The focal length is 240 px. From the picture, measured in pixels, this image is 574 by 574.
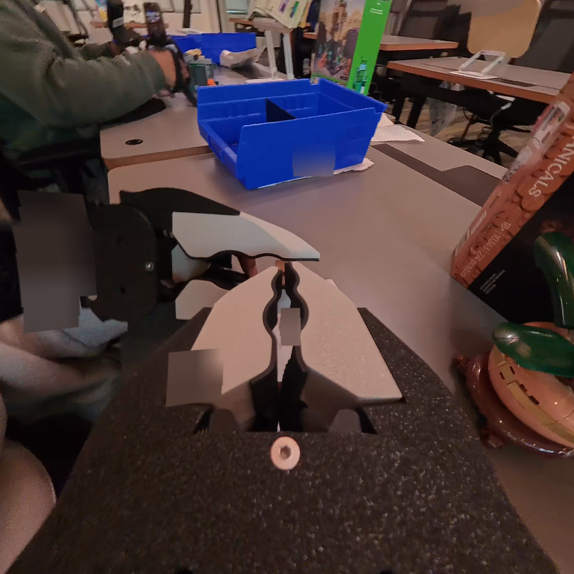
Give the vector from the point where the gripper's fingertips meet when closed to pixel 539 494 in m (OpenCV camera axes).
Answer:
(0.176, 0.154, 0.023)

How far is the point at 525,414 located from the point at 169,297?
0.241 meters

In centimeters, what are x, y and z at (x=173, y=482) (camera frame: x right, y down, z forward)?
(-2.1, 3.7, 4.5)

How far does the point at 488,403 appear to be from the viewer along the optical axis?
0.593ft

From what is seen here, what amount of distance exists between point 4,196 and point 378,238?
0.857 m

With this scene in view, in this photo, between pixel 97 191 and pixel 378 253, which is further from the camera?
pixel 97 191

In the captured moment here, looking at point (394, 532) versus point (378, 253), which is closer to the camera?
point (394, 532)

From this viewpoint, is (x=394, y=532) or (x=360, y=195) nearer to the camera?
(x=394, y=532)

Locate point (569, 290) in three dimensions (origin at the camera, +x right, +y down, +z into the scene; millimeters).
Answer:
(182, 2, 155)

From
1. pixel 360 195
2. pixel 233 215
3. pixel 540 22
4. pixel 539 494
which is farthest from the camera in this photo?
pixel 540 22

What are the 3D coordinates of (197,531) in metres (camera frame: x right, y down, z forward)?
(-0.015, 0.040, 0.040)

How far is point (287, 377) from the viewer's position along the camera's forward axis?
209 mm

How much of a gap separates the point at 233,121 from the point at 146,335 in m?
0.464

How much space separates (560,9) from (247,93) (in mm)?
2736

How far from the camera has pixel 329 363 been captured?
0.238ft

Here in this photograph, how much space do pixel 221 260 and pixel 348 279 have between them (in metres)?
0.162

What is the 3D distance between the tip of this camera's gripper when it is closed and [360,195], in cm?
34.2

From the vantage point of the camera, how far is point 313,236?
34.4cm

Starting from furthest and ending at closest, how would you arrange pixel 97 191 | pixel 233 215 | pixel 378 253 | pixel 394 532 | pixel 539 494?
pixel 97 191, pixel 378 253, pixel 539 494, pixel 233 215, pixel 394 532

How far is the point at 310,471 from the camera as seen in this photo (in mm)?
47

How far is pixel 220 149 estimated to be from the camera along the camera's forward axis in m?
0.407

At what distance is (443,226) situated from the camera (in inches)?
14.54

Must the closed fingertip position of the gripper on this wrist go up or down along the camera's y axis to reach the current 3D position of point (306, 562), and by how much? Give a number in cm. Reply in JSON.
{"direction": "down", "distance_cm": 5.3}

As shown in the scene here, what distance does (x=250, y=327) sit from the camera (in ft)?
0.280

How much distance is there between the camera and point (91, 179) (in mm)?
655

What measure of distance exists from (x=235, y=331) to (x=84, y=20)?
226.11 inches

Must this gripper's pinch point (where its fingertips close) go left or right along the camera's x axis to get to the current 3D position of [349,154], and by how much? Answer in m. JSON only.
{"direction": "right", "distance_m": 0.123}
